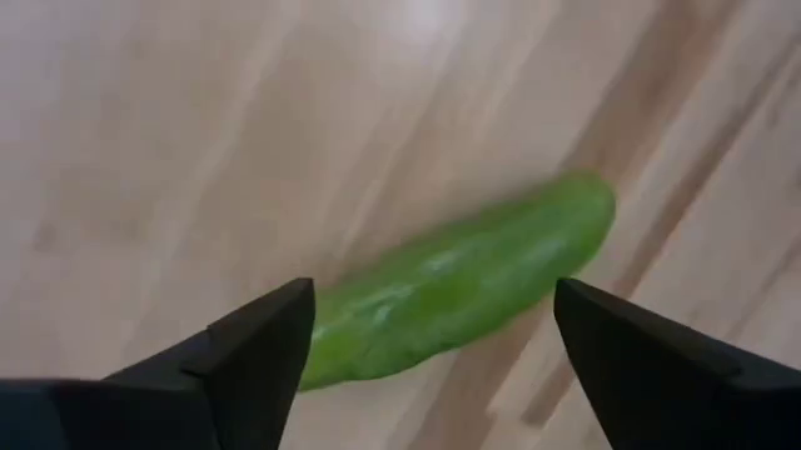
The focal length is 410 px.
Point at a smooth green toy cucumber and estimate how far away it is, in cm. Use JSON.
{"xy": [443, 291], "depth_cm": 17.3}
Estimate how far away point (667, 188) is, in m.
0.217
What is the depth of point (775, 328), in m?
0.271
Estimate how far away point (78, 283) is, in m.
0.159
